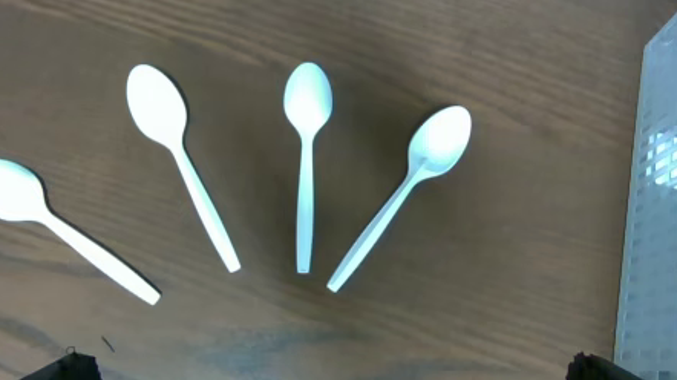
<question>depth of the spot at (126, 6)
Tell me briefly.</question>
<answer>Estimated at 40.2 centimeters.</answer>
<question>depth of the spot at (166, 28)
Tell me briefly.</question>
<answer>Estimated at 39.9 centimeters.</answer>
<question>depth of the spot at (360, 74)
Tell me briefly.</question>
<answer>Estimated at 40.1 centimeters.</answer>
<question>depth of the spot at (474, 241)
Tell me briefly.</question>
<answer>Estimated at 36.6 centimeters.</answer>
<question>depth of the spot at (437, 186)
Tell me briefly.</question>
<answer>Estimated at 37.7 centimeters.</answer>
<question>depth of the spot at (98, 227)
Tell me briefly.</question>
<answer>Estimated at 34.5 centimeters.</answer>
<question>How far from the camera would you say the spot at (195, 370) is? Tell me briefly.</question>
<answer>Approximately 32.2 centimeters.</answer>
